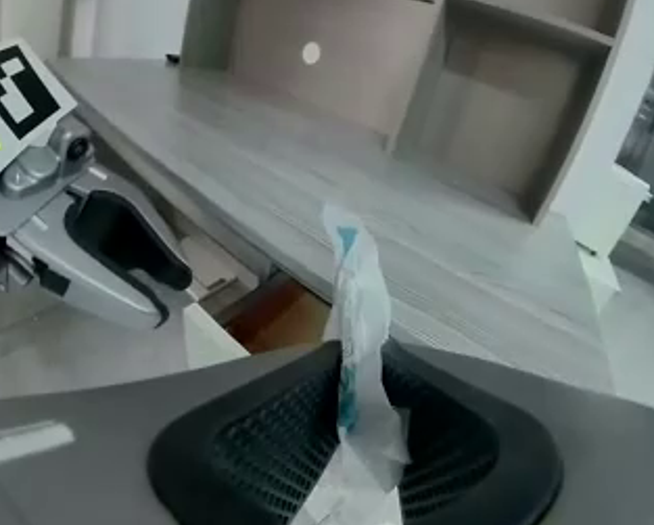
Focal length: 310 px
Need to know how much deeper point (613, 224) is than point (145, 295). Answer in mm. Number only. 552
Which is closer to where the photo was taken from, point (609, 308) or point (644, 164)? point (609, 308)
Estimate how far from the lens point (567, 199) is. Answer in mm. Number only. 469
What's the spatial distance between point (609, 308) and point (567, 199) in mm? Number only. 1822
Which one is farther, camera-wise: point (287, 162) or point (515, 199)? point (515, 199)
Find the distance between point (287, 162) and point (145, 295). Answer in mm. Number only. 227
